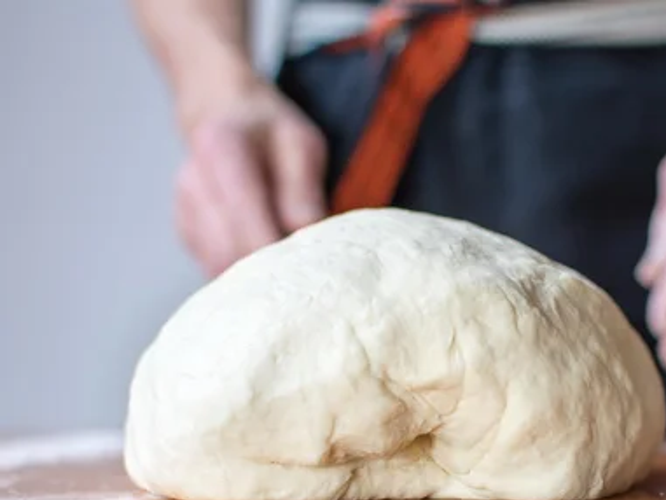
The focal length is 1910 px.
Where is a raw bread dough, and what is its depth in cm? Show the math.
Position in the image: (394, 373)
Opposite edges: (131, 383), (656, 373)
Size in the image = √((656 − 131)² + (383 − 373)²) = 525 px
Actual size ≈ 25.0 cm
Depth = focal length × actual size ÷ size in the image = 1910 × 25.0 ÷ 525 = 91.0 cm
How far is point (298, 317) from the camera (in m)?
0.90
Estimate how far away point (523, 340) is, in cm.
91.2
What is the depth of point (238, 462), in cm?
90.3
